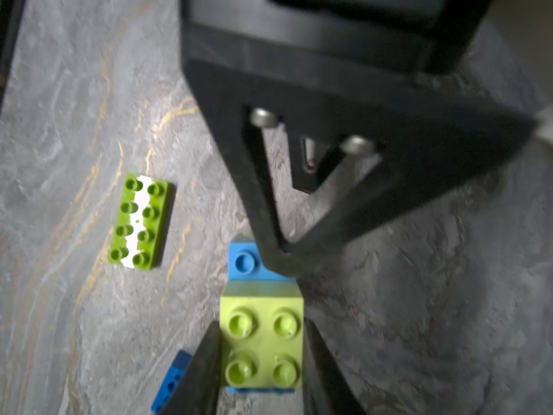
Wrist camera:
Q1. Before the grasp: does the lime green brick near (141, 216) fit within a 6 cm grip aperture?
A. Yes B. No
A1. A

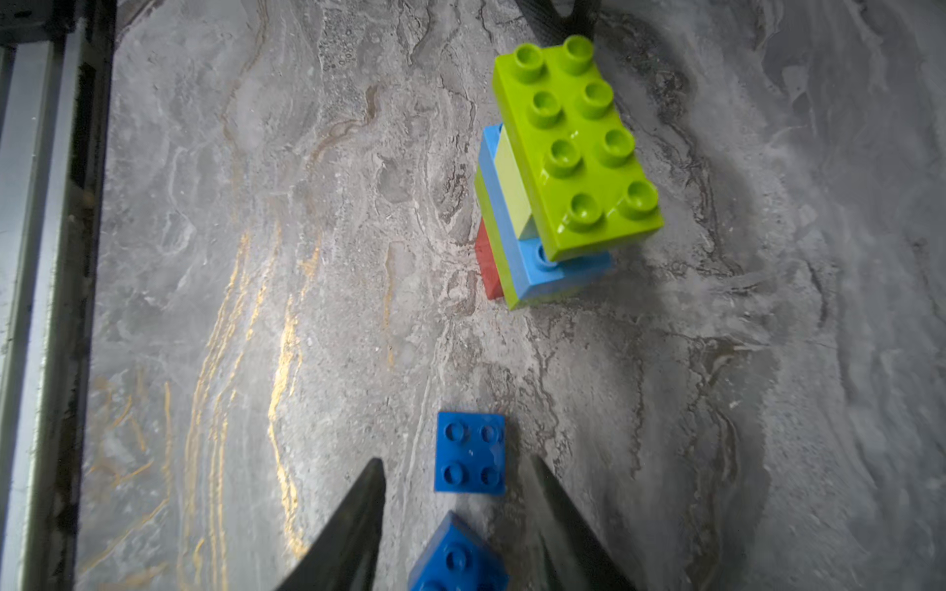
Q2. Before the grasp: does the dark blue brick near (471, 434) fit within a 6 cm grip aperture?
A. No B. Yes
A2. B

